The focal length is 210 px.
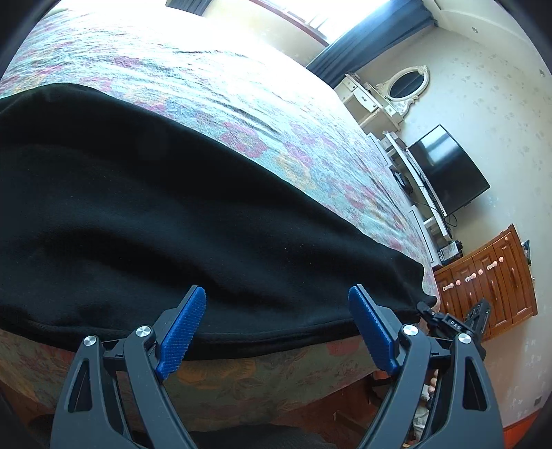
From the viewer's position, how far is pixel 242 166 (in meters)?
0.182

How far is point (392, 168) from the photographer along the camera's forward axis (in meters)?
1.740

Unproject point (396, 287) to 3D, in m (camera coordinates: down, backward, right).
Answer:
(0.093, -0.297, 0.196)

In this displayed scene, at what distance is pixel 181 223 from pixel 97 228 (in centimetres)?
6.4

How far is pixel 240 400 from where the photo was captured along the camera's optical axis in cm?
11.4

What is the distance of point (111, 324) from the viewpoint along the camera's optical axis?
3.18 inches

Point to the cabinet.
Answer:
[490, 276]

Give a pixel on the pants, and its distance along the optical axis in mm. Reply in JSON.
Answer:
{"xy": [173, 214], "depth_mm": 143}

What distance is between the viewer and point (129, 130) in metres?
0.127

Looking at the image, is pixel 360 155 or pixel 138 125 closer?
pixel 138 125

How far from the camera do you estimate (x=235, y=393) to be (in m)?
0.114

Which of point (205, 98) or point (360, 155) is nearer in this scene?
point (205, 98)

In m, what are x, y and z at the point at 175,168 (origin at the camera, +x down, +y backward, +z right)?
(-0.050, -0.153, -0.082)

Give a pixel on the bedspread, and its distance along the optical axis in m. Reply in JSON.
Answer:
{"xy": [242, 104], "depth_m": 0.318}

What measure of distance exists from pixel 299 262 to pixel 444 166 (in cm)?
195.8

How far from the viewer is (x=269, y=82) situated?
491mm

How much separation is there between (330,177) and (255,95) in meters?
0.231

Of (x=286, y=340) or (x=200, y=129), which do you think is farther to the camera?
(x=200, y=129)

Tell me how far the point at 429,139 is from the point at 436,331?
1.997 meters

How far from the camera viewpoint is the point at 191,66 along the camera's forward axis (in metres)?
0.294
